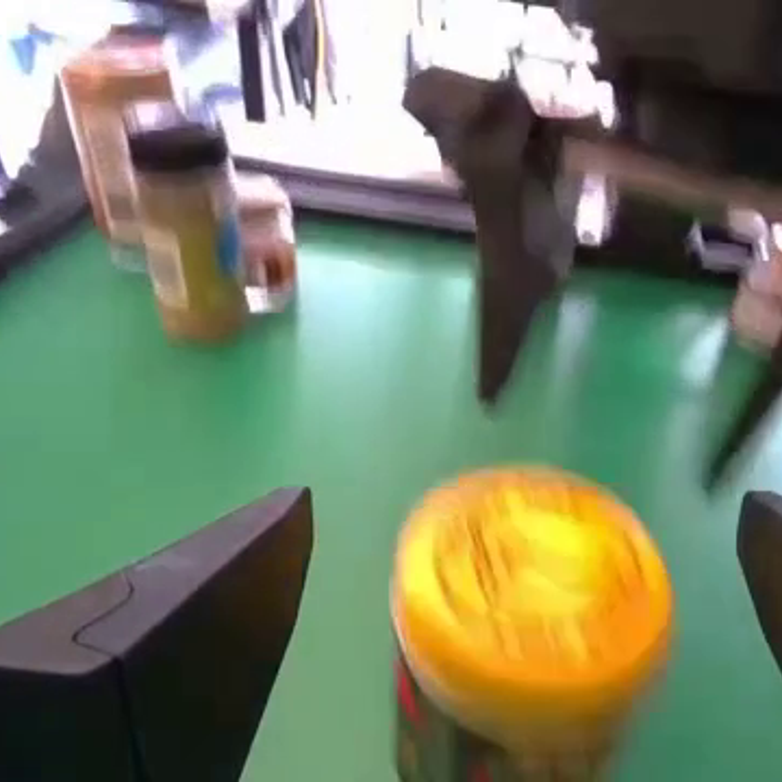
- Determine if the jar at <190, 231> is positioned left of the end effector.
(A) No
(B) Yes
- (B)
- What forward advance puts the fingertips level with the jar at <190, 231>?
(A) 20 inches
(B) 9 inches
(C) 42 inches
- (B)
